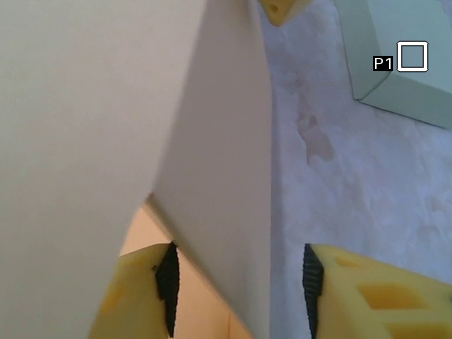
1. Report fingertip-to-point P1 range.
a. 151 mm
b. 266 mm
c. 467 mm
b.
